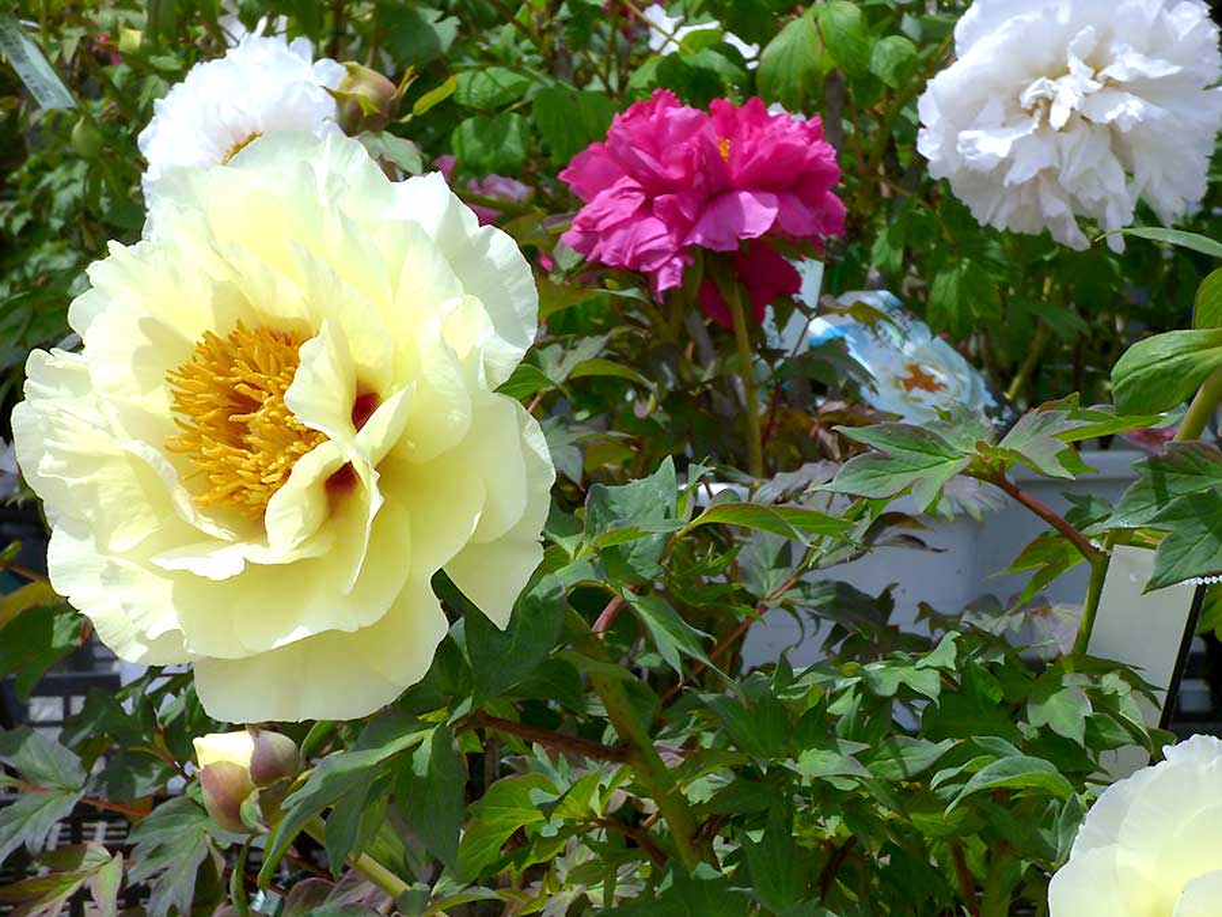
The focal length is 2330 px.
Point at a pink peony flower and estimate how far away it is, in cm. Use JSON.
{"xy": [704, 193], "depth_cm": 119.4}
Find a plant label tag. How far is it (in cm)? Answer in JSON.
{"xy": [1143, 637], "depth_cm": 94.6}
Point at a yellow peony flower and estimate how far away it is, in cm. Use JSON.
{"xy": [289, 431], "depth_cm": 80.4}
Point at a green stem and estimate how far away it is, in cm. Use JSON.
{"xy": [640, 746], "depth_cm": 86.8}
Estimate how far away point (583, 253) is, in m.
1.207
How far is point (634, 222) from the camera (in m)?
1.186
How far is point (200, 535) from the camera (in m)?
0.817
